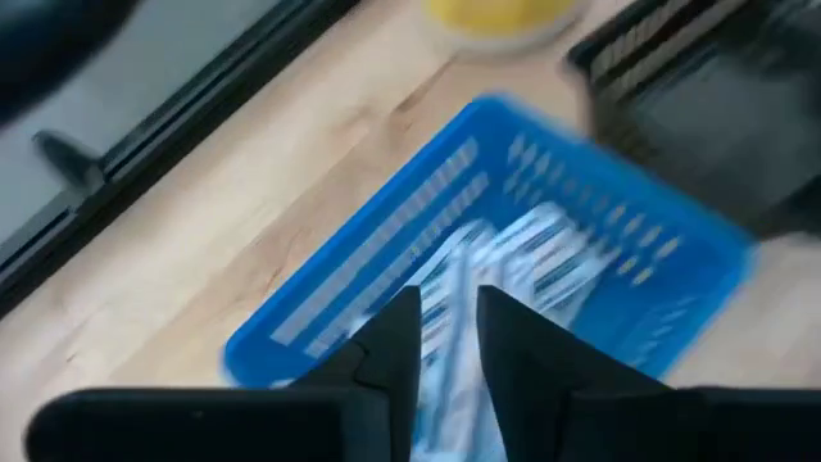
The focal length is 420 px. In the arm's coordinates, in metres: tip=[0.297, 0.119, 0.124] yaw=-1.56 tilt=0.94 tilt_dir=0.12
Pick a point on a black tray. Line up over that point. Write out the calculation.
Black tray: at (697, 66)
Where the gripper would land: (465, 377)
Offset right in the picture ≈ 0.137 m
Offset up in the picture ≈ 0.156 m
Picture right, in the arm's axes = (cos(yaw), sin(yaw)) = (cos(-1.56), sin(-1.56)) = (0.011, -1.000)
Picture up, in the arm's axes = (-sin(yaw), cos(yaw)) = (1.000, 0.011)
Move = offset right · picture right + offset up · picture up = 0.137 · (0.011, -1.000) + 0.156 · (1.000, 0.011) = (0.158, -0.135) m
New position = tip + move = (0.297, 0.119) + (0.158, -0.135) = (0.455, -0.016) m
Length of the move = √(0.158² + (-0.135)²) = 0.208 m
Lined up before moving (within 0.02 m)? 0.208 ≥ 0.02, so no
